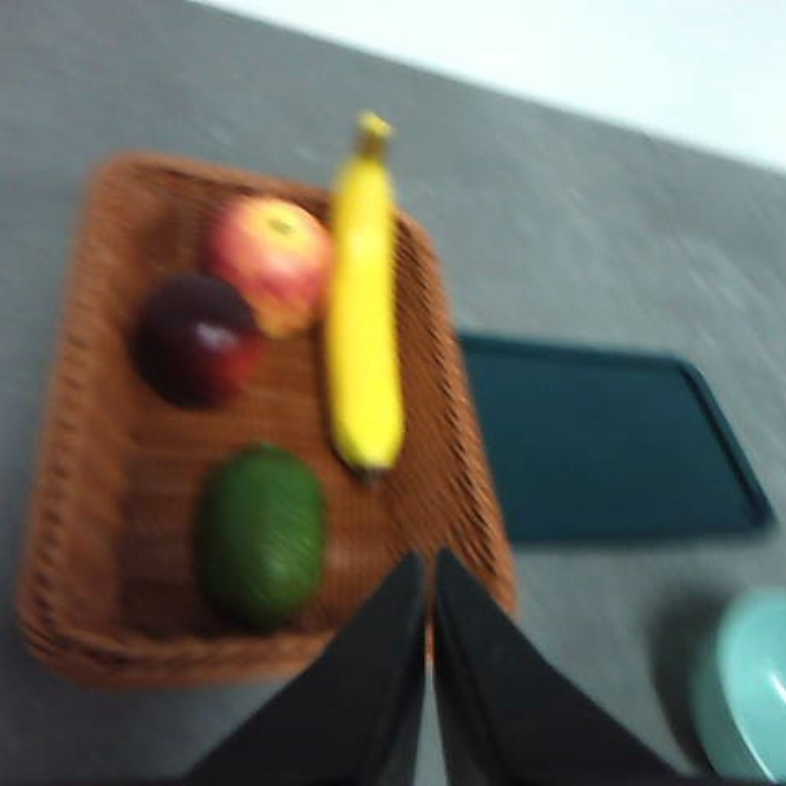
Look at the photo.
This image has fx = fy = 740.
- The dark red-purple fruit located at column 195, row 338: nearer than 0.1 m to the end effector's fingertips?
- no
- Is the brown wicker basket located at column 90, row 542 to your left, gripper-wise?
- yes
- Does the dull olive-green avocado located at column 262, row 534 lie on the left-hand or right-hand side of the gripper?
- To center on the dull olive-green avocado located at column 262, row 534, the arm must translate left.
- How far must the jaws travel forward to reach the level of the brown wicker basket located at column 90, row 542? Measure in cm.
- The gripper's remaining advance to be level with the brown wicker basket located at column 90, row 542 is 15.6 cm.
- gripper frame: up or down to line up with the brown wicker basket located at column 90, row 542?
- For pointing at the brown wicker basket located at column 90, row 542, the required vertical shift in the gripper's own frame is down.
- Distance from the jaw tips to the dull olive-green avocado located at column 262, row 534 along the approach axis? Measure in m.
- In the gripper's forward direction, the gap from the tips to the dull olive-green avocado located at column 262, row 534 measures 0.161 m.
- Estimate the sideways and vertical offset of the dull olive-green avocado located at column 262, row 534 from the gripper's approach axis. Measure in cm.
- The sideways and vertical offset from the gripper's axis to the dull olive-green avocado located at column 262, row 534 is 7.0 cm to the left and 9.0 cm down.
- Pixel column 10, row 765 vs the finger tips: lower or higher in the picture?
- Pixel column 10, row 765 is lower in the picture.
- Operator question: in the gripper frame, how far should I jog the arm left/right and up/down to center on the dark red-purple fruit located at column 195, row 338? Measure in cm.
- In gripper coordinates, pointing the fingers straight at the dark red-purple fruit located at column 195, row 338 calls for a shift of 11.2 cm to the left and 2.7 cm down.
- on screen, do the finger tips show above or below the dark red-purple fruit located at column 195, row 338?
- In the frame, the finger tips are below the dark red-purple fruit located at column 195, row 338.
